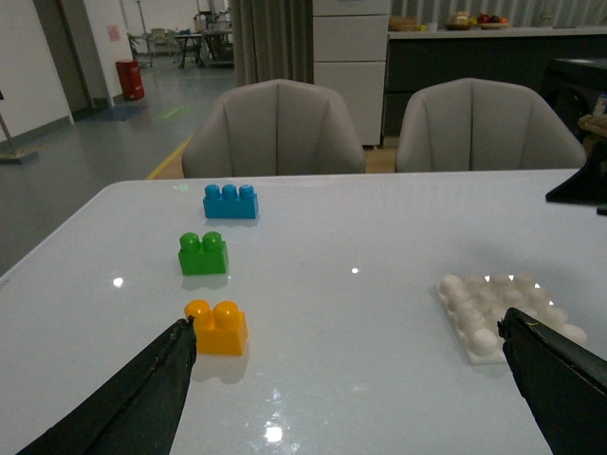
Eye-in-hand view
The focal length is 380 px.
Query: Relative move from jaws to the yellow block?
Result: Approximately 4.0 inches to the left, 8.7 inches down and 8.7 inches forward.
